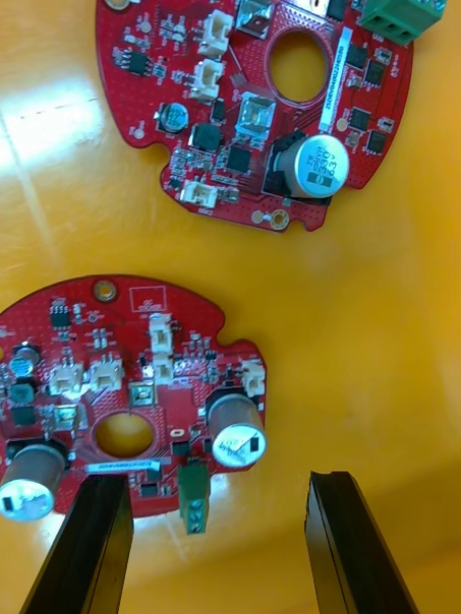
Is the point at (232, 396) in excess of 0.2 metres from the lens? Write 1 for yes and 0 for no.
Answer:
0
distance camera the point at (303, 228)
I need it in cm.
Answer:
12.7 centimetres or so.
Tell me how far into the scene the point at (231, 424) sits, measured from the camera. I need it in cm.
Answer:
11.4 centimetres or so.
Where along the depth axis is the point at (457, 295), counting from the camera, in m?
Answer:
Looks like 0.142 metres.
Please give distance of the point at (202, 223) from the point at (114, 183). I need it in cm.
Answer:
Straight line: 2.8 centimetres.
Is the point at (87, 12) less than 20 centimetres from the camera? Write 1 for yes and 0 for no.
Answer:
1
